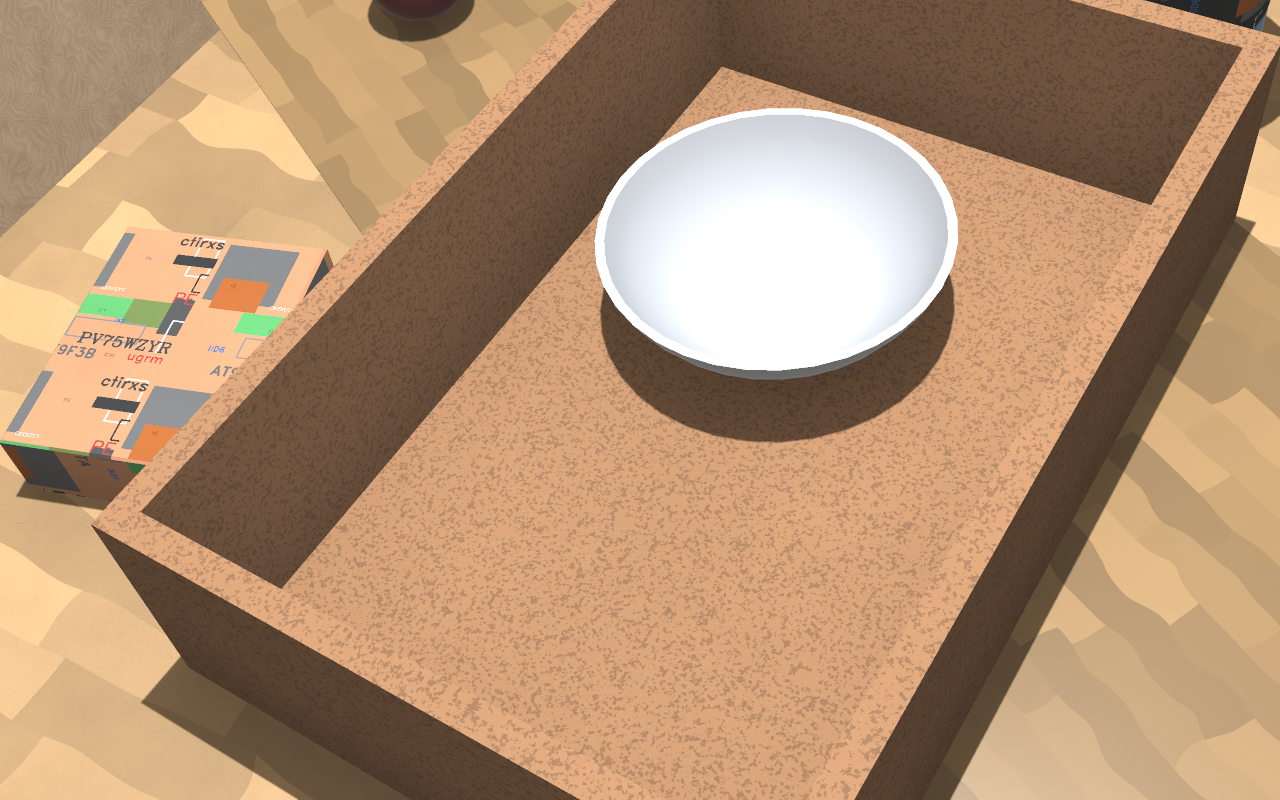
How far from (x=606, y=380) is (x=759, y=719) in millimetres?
128

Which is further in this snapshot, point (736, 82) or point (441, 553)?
point (736, 82)

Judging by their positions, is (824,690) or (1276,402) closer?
(824,690)

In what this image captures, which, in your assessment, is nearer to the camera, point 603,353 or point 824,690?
point 824,690

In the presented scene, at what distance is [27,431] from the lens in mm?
482

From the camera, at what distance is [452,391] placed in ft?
1.653

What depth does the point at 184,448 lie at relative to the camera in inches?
16.04

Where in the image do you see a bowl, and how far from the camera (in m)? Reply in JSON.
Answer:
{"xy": [776, 242], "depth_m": 0.524}

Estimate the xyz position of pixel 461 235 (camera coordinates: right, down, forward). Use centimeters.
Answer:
(-5.4, -5.0, 47.7)

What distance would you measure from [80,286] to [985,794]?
35.5 centimetres

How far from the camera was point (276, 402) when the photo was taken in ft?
1.405

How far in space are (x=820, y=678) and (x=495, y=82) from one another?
283 millimetres

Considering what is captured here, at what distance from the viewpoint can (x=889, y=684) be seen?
1.132 ft

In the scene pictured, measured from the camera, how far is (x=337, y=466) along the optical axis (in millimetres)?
465

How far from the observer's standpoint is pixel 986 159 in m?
0.543

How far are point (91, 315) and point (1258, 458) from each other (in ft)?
1.200

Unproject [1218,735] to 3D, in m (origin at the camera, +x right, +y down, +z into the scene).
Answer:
(0.151, 0.087, 0.408)

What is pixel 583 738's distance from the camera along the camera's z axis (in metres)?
0.424
